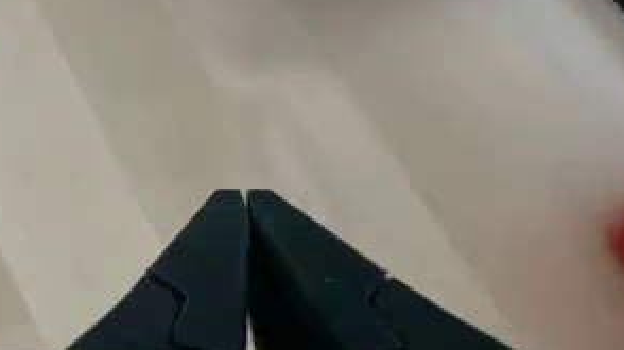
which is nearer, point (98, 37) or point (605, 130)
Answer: point (98, 37)
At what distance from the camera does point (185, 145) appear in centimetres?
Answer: 23.7
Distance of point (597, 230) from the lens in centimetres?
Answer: 28.7
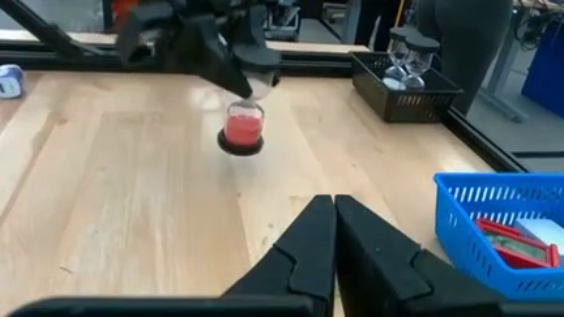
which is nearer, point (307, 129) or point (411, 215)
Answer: point (411, 215)
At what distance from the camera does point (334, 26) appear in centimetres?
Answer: 361.4
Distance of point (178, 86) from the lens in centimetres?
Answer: 59.5
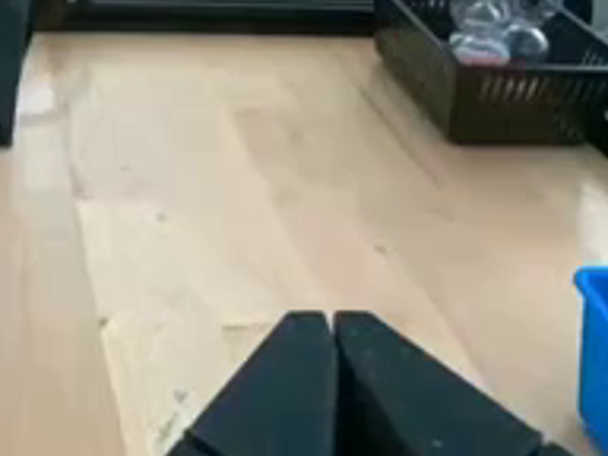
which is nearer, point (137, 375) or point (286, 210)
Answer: point (137, 375)
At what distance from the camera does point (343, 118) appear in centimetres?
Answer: 58.4
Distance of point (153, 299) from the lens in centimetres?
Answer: 41.2
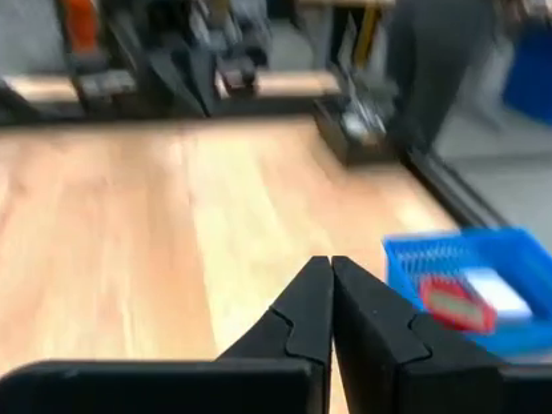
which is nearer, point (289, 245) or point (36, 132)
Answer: point (289, 245)
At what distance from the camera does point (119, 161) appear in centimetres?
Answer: 55.9
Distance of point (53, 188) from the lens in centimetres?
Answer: 50.1
